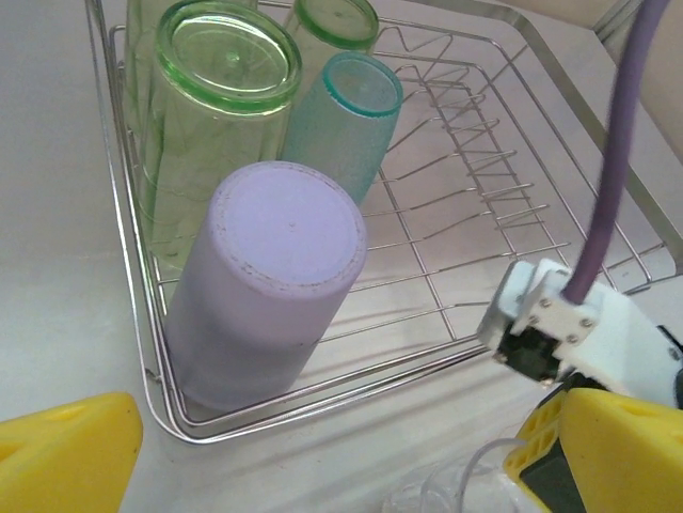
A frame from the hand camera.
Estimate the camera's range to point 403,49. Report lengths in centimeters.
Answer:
It's 51.6 cm away.
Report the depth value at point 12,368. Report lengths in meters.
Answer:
0.229 m from the camera.
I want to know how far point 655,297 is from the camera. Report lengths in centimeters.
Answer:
Close to 48.2 cm.
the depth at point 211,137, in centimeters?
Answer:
Close to 17.3 cm.
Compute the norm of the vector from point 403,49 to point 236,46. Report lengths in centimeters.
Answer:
Close to 39.9 cm.
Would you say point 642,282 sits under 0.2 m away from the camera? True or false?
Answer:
false
